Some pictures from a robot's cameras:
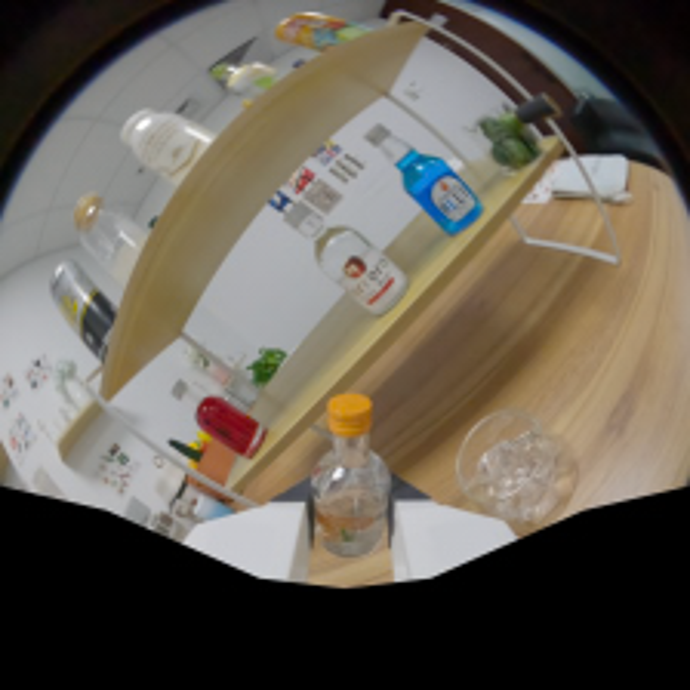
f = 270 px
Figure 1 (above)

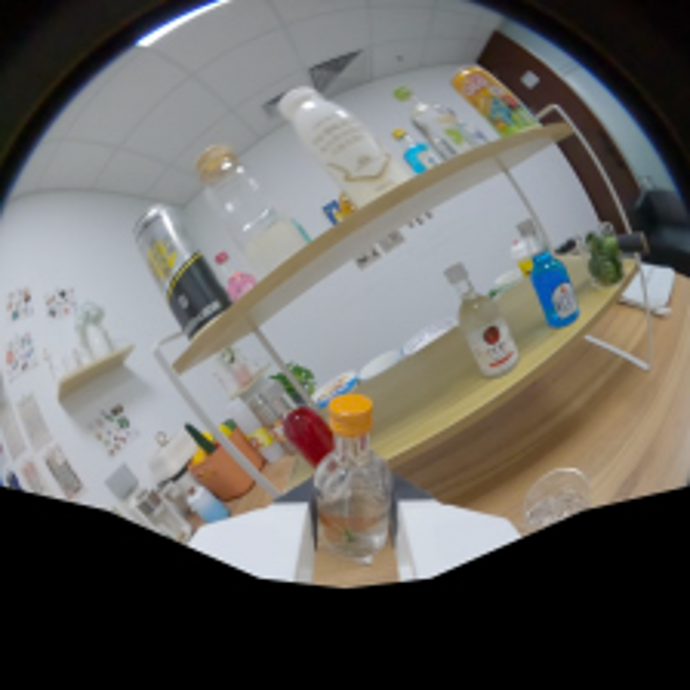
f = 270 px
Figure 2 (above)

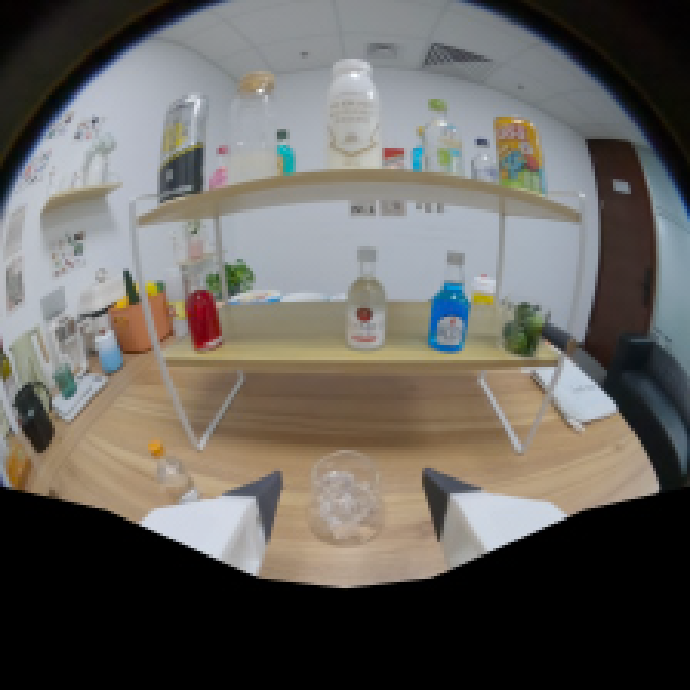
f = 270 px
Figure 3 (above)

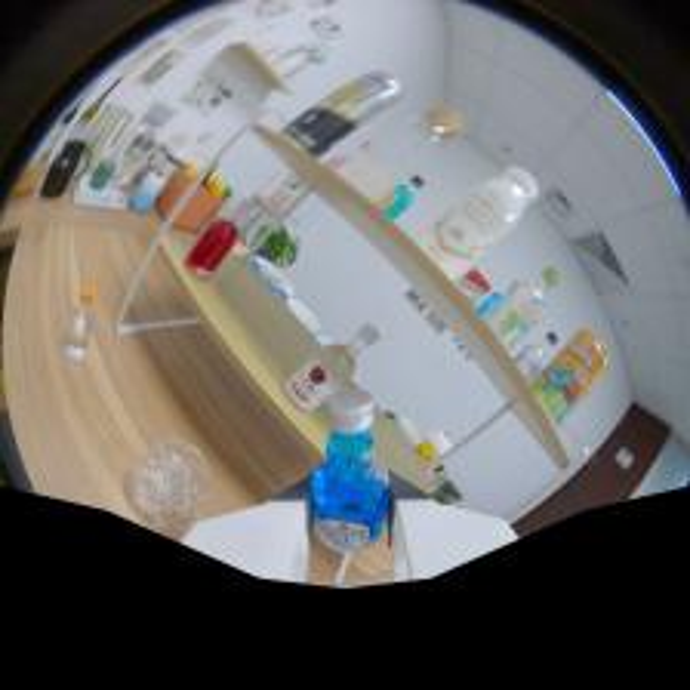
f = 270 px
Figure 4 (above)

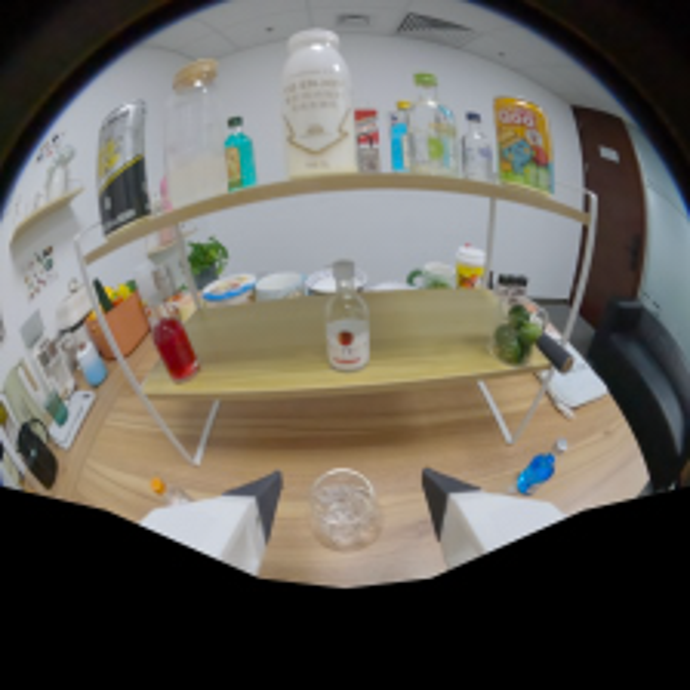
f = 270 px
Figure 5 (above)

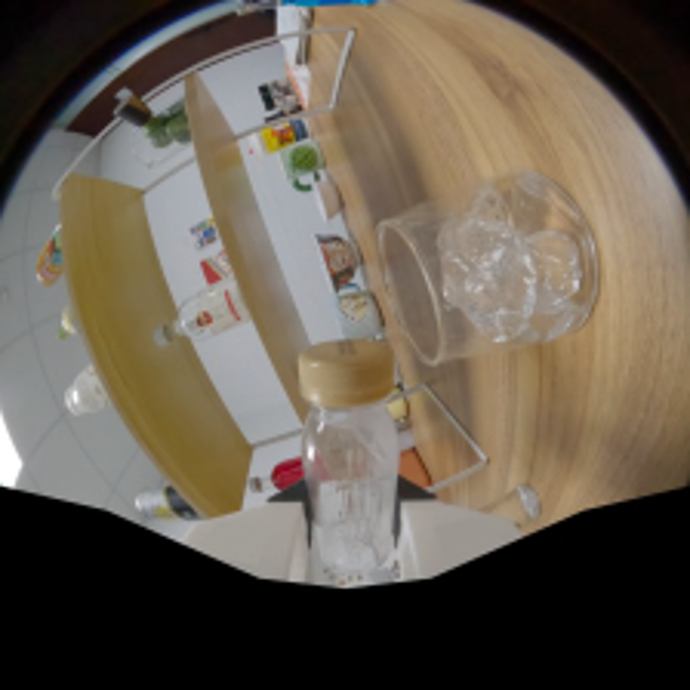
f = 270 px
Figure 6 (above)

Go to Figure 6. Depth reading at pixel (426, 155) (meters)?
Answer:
0.158
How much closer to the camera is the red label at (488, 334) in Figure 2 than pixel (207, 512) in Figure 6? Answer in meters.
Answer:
0.045
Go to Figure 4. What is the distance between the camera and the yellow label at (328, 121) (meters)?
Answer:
0.193
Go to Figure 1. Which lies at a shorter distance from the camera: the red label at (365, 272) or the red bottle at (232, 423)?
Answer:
red label
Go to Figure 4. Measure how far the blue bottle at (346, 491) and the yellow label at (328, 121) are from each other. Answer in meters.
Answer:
0.296
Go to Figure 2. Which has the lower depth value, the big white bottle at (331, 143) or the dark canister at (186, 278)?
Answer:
big white bottle
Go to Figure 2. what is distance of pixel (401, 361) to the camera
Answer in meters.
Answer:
0.381
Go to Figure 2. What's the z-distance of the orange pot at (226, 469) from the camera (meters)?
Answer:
0.613
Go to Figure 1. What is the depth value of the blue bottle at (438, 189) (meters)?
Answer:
0.151
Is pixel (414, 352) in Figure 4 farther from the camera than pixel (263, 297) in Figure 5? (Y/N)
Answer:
Y
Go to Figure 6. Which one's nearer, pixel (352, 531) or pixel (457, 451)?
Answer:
pixel (352, 531)
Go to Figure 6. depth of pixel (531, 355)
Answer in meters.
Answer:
0.140
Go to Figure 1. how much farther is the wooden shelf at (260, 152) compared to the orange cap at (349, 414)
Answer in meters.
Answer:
0.084
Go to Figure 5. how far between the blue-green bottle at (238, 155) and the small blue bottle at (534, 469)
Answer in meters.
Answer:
0.501
